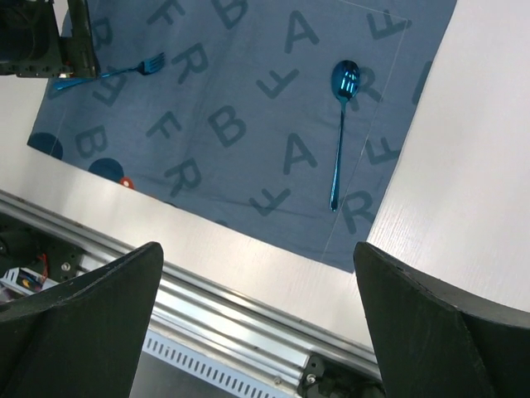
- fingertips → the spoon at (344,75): 36.9 centimeters
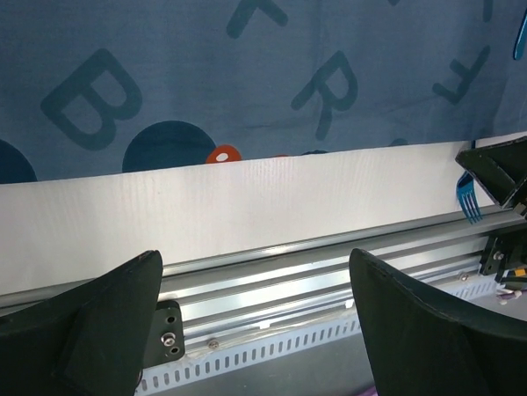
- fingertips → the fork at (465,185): 34.1 centimeters
